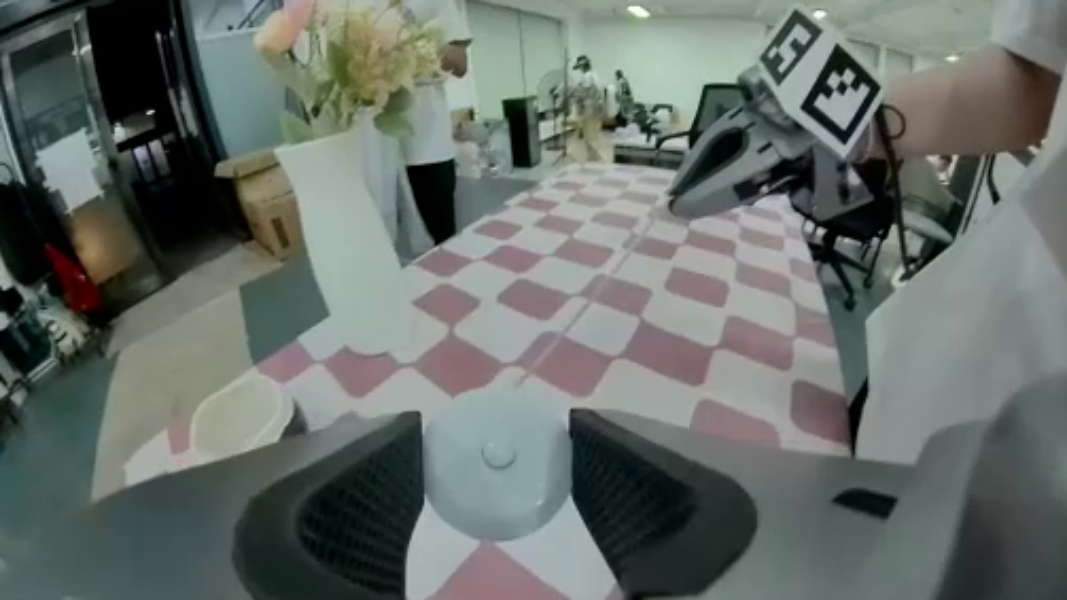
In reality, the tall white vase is 77 millimeters wide.
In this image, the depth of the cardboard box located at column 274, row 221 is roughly 2081 millimeters.
